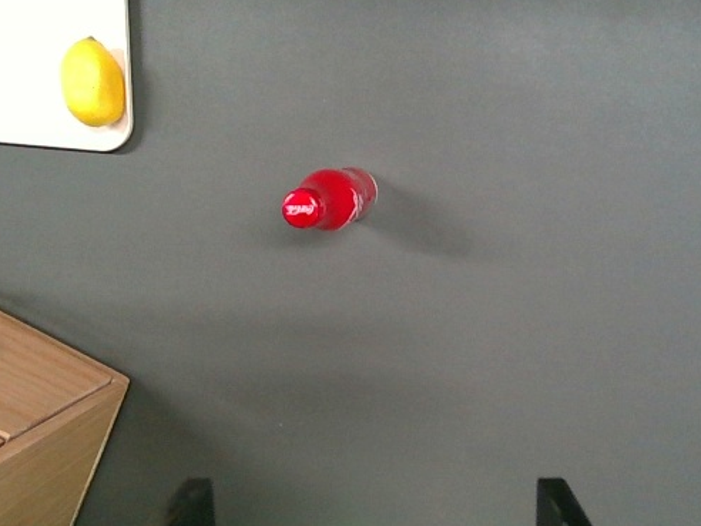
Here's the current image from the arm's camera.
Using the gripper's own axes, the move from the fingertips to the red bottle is 0.047 meters to the left, 0.096 meters up and 0.283 meters forward.
